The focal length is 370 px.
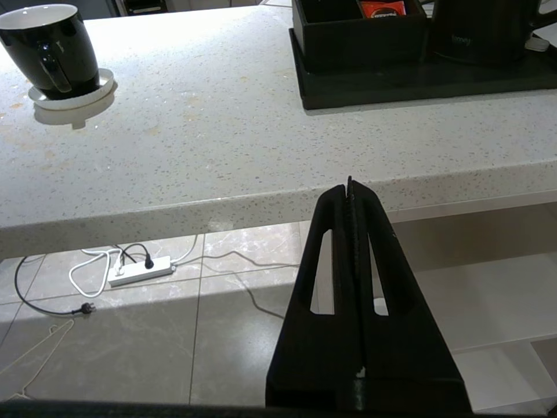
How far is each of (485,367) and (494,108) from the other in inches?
30.21

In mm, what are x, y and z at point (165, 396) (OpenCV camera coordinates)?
(-326, 544, 1122)

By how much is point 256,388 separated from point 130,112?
913 mm

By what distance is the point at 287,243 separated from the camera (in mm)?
1466

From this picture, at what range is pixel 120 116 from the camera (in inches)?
17.98

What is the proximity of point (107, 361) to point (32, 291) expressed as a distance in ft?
1.456

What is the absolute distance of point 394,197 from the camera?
334 millimetres

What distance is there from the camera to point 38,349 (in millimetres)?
1274

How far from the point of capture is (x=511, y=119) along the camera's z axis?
1.235ft

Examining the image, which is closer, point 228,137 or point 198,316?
point 228,137

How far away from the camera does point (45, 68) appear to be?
456 mm

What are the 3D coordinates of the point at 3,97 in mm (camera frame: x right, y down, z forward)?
(-349, -143, 517)

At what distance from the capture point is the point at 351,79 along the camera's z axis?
0.468m

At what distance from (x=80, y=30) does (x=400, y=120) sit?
38.2 centimetres

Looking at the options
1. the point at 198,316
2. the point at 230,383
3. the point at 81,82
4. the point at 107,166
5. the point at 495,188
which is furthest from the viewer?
the point at 198,316

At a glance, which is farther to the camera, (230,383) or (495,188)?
(230,383)

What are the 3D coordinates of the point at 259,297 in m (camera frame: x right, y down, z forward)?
(-0.065, 0.307, 1.314)

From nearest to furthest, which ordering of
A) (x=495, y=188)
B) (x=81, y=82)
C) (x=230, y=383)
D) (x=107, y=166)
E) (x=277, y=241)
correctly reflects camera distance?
(x=495, y=188) → (x=107, y=166) → (x=81, y=82) → (x=230, y=383) → (x=277, y=241)

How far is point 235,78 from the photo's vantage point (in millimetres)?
501

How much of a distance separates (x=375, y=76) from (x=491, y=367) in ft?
2.693

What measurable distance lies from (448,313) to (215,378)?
0.755 metres

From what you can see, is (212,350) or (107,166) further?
(212,350)

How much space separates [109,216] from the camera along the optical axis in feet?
1.096
